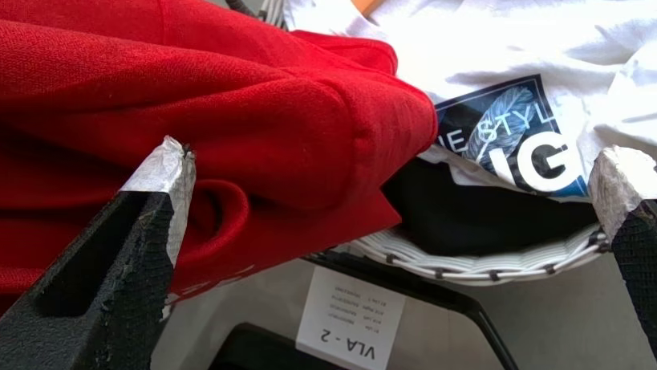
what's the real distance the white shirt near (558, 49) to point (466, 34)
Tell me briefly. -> The Euclidean distance from the white shirt near (558, 49) to point (466, 34) measures 7.5 centimeters.
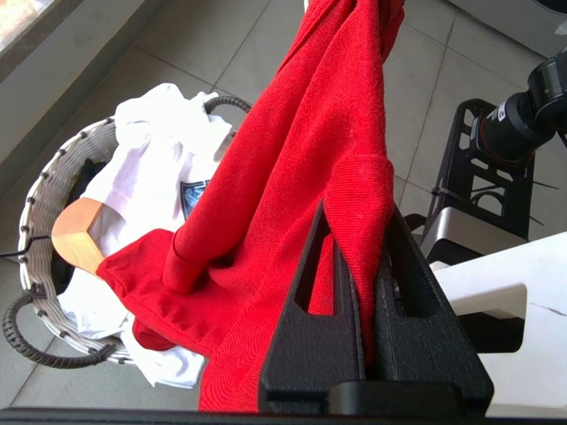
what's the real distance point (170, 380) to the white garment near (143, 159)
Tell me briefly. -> The Euclidean distance from point (170, 380) to the white garment near (143, 159) measures 31.9 centimeters.
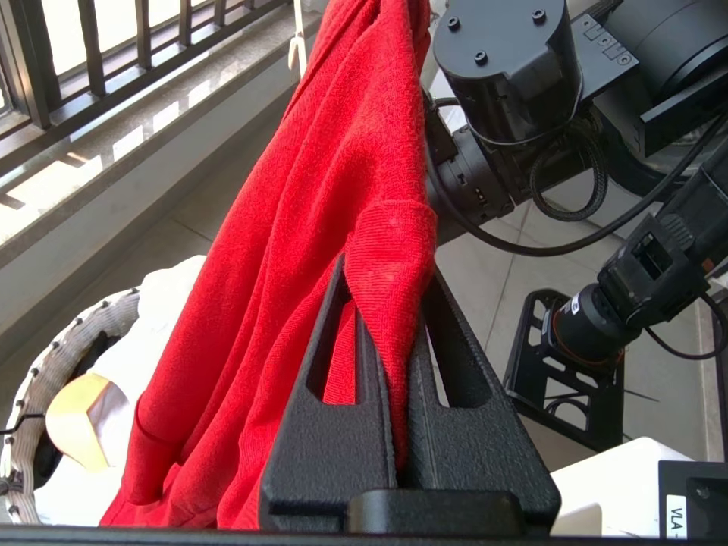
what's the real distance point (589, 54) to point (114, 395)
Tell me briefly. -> The Euclidean distance from point (589, 54) to point (114, 395) measures 60.5 centimeters.
